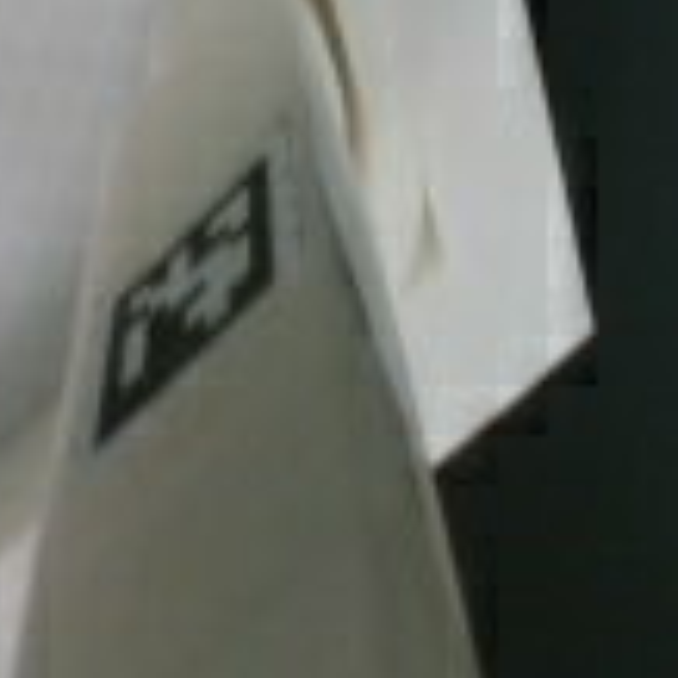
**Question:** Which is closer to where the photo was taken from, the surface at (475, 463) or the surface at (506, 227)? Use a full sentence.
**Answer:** The surface at (475, 463) and the surface at (506, 227) differ in depth, and the closer of them is the surface at (506, 227).

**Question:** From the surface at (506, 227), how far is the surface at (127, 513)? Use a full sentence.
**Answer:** The direct distance between the surface at (506, 227) and the surface at (127, 513) works out to 10.4 cm.

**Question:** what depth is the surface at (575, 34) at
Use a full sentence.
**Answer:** Seen from the camera, the surface at (575, 34) lies at a depth of 19.7 cm.

